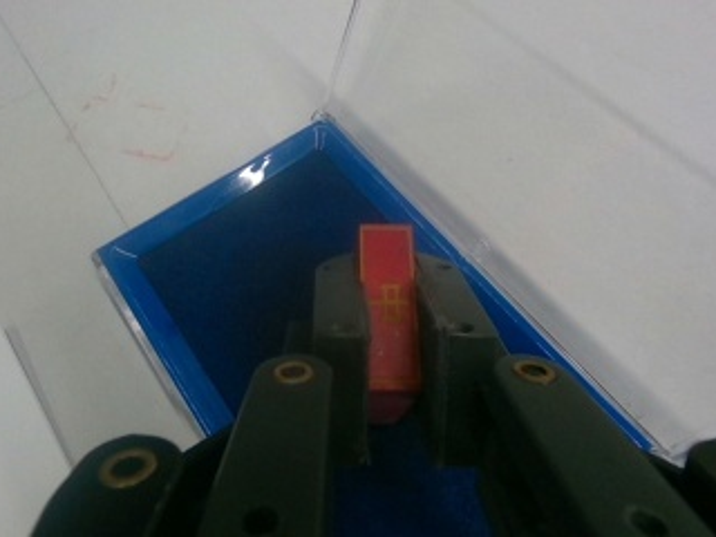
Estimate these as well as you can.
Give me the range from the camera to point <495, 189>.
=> 16.7 cm
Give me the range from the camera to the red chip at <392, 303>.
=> 9.5 cm
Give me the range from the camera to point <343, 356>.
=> 7.9 cm
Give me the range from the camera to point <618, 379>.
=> 13.9 cm
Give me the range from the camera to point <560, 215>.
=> 16.2 cm
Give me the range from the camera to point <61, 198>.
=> 16.4 cm
